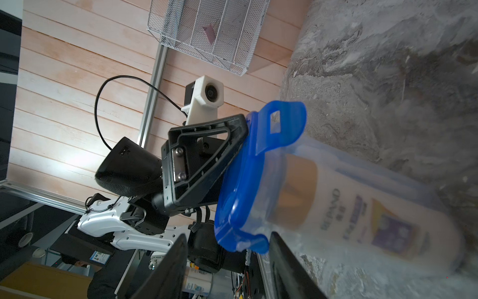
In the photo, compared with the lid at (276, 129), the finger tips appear lower.
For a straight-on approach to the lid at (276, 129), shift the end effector 25 mm right and 55 mm up.
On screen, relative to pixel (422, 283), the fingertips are higher.
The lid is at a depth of 91 mm.
